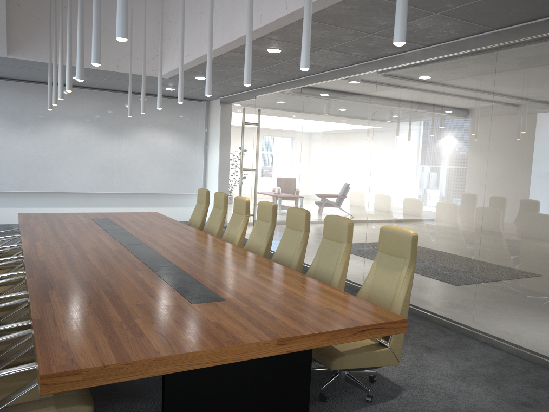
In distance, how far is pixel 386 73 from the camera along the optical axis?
6.89 meters

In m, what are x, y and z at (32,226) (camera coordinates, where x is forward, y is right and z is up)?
(6.60, -3.32, -0.28)

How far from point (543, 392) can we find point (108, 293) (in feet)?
12.6

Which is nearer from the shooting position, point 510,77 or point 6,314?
point 6,314

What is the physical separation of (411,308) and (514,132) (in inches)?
103

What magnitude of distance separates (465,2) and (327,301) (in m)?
3.08

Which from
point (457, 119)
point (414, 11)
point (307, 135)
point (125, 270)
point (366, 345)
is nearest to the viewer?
point (366, 345)

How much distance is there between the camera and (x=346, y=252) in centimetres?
483

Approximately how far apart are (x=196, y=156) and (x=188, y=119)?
1.01 meters

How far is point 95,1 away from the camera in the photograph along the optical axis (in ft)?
12.3

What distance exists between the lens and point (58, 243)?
5445mm

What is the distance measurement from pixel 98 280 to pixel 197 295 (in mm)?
914

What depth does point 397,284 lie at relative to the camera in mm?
4186

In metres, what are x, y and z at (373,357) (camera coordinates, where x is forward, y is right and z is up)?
(3.90, 0.80, -1.23)

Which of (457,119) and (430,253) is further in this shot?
(430,253)

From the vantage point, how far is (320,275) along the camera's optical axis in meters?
5.03

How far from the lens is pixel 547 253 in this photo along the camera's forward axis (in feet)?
15.8

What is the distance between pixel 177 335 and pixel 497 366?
11.7 feet

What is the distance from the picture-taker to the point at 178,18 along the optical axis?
8.33 meters

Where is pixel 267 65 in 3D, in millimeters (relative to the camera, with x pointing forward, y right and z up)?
(7841, -110, 2298)

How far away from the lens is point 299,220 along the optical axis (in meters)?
5.59

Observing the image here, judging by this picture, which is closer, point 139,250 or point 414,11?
point 414,11

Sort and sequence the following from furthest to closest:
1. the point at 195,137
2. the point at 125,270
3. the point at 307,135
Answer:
the point at 195,137
the point at 307,135
the point at 125,270
